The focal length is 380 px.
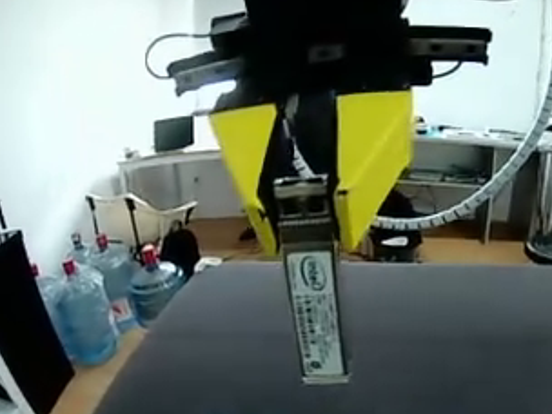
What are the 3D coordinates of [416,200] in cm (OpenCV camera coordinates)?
(101.0, -6.3, 265.0)

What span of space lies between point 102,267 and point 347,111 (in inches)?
72.90

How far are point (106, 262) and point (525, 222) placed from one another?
107.85 inches

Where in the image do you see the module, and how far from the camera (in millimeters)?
[315, 307], 128 millimeters

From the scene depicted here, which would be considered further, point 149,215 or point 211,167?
point 211,167

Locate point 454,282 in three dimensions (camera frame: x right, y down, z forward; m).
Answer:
(0.246, 0.101, 0.479)

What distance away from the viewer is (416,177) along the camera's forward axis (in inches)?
96.07

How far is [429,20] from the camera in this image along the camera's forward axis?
7.817 feet

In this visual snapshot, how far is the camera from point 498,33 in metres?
2.25

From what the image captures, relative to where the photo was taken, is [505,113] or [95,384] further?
[505,113]

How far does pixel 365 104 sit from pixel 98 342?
5.917 ft

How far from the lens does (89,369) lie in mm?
1544

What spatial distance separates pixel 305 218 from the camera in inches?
5.04

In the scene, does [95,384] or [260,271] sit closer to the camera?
[260,271]

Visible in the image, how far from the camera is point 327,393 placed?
32.1cm

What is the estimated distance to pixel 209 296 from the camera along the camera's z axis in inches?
20.96

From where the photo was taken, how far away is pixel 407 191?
265.9cm

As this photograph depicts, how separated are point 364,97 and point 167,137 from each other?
263.3 centimetres
